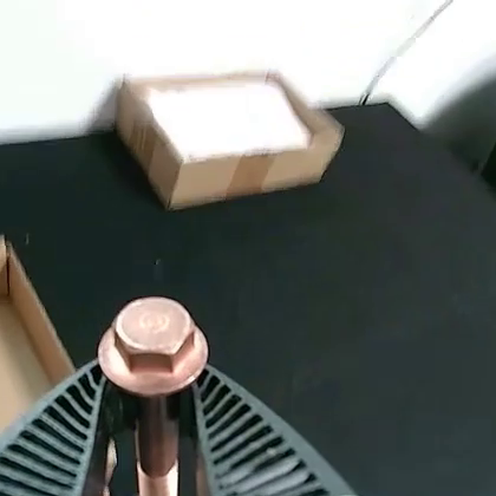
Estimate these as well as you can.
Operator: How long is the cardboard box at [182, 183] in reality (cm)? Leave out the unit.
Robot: 21.1
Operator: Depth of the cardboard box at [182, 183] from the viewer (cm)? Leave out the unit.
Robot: 45.1
